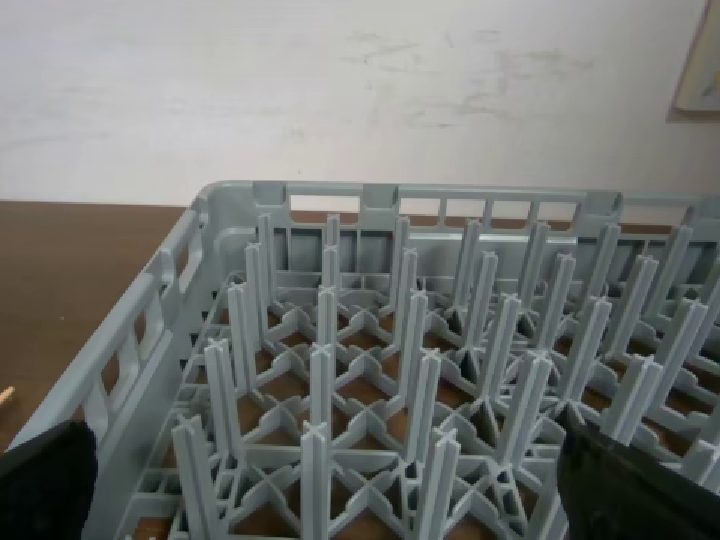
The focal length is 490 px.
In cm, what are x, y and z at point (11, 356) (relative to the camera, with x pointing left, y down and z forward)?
(27.4, 6.8, 36.0)

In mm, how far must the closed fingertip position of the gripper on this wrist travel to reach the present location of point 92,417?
169

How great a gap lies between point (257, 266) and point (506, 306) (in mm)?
170

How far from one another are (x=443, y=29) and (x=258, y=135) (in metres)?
0.239

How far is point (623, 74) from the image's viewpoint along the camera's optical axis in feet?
1.804

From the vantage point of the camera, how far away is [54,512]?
7.9cm

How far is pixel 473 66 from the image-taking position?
546 mm

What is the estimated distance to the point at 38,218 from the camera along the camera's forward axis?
1.894ft

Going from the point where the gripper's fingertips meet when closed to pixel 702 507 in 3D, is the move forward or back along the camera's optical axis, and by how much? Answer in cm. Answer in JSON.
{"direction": "back", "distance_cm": 2.9}

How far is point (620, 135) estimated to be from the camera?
0.583m

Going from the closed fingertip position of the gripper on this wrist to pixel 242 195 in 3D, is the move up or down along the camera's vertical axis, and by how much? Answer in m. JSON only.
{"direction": "up", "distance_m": 0.099}

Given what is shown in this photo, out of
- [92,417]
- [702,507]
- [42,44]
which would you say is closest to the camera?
[702,507]

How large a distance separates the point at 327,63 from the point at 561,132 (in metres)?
0.282

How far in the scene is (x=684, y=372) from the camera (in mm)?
357

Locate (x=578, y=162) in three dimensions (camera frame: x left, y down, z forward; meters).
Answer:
(-0.259, -0.128, 0.598)

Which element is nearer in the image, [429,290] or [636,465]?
[636,465]

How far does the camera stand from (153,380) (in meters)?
0.271

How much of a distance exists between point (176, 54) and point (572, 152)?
47.5 centimetres

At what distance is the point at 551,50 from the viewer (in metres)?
0.538

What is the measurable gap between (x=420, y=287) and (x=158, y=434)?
261 millimetres

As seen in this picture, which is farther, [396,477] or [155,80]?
[155,80]

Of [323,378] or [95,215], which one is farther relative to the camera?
[95,215]

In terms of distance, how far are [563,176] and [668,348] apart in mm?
346

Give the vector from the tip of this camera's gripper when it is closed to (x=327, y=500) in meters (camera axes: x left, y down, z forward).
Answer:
(0.008, 0.071, 0.128)

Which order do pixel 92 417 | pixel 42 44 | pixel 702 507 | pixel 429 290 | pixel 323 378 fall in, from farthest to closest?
1. pixel 42 44
2. pixel 429 290
3. pixel 323 378
4. pixel 92 417
5. pixel 702 507

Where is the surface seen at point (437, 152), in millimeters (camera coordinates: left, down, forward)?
(-92, -142, 593)

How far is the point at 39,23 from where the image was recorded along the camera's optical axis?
52.1cm
